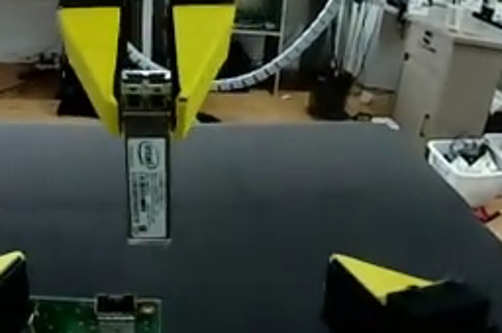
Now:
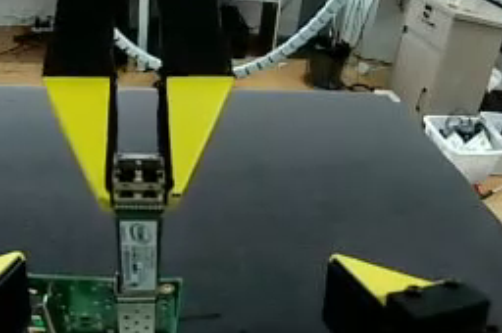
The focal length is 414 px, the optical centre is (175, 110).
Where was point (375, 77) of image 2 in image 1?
[378, 106]
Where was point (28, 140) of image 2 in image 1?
[28, 172]
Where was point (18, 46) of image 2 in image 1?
[23, 82]
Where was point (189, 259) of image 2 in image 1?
[177, 284]
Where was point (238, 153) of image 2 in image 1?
[234, 183]
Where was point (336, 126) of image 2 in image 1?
[333, 153]
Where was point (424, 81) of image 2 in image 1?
[427, 106]
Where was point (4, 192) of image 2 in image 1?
[5, 222]
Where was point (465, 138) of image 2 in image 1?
[470, 160]
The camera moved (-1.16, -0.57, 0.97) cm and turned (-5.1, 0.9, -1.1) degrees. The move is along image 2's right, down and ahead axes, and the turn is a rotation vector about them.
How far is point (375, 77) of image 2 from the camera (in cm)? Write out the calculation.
Same point in image 1: (378, 106)
Lens distortion: too large to triangulate
Depth ~ 246.9 cm
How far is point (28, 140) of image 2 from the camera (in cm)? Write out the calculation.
Same point in image 1: (28, 172)
Lens distortion: too large to triangulate
Depth ~ 47.7 cm
